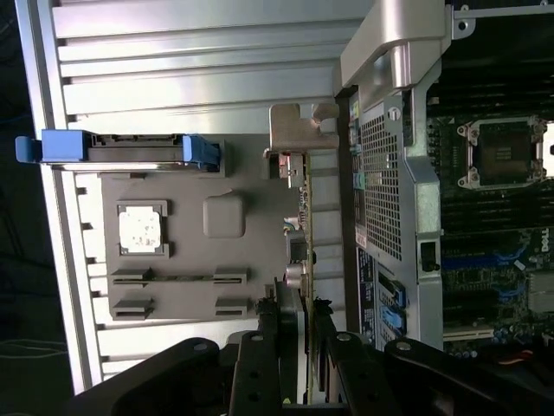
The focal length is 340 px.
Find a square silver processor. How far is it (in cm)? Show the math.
Location: (141, 217)
Edge pixels: (143, 201), (143, 255)
Apparent size = 255 - 201 = 54 px
True size: about 5.8 cm
Depth = focal length * true size / apparent size = 340 * 5.8 / 54 = 36.5 cm
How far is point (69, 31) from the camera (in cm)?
36.3
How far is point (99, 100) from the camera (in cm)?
37.1
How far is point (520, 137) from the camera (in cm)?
36.3
